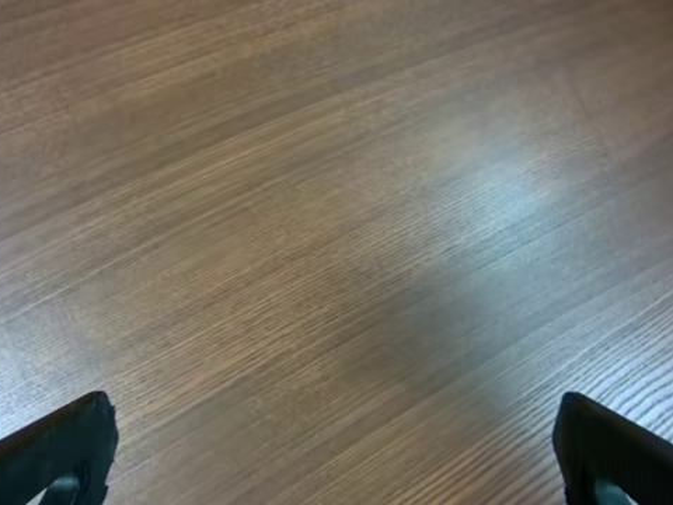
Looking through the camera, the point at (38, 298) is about 0.286 meters away.
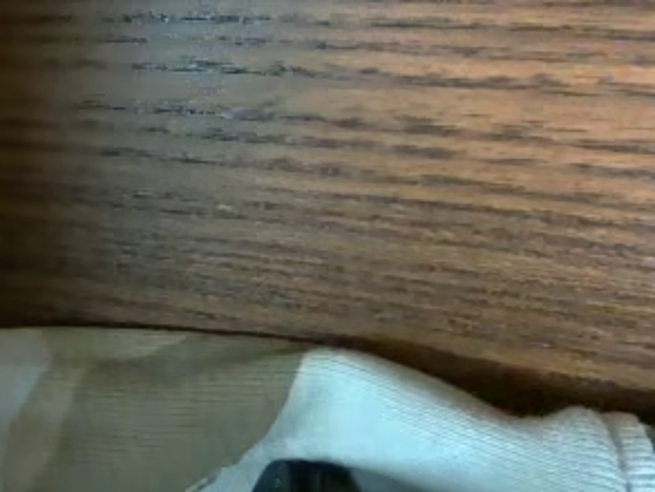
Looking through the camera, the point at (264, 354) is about 0.092 meters away.
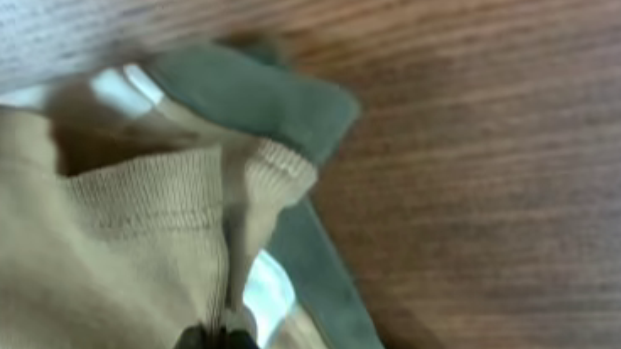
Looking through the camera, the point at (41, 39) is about 0.130 meters away.
